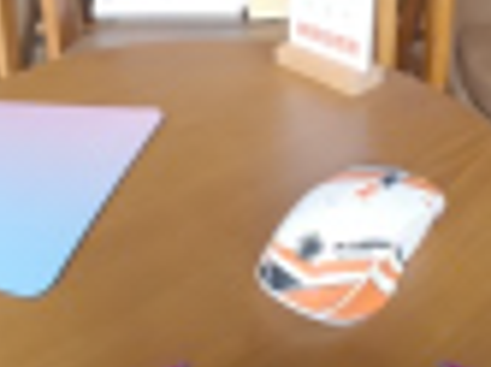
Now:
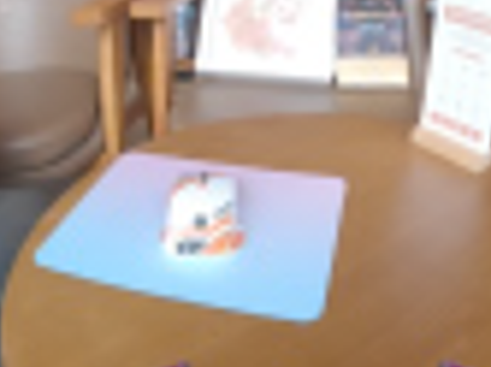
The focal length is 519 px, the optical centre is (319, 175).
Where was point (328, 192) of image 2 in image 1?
[136, 125]
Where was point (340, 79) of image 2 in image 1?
[251, 12]
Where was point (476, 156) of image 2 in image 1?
[353, 76]
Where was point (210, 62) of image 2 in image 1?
[110, 5]
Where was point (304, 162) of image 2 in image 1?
[128, 95]
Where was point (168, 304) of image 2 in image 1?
out of view
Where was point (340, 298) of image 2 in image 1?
[88, 267]
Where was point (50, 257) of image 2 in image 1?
out of view
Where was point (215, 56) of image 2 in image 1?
out of view
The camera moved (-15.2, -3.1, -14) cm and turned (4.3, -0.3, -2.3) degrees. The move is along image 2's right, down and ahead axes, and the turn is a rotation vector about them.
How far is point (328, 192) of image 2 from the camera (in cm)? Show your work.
Match in image 1: (136, 125)
Lens distortion: too large to triangulate
Depth by eye ≈ 54.1 cm
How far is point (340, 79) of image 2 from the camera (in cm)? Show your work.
Match in image 1: (251, 12)
Lens distortion: too large to triangulate
Depth by eye ≈ 106.9 cm
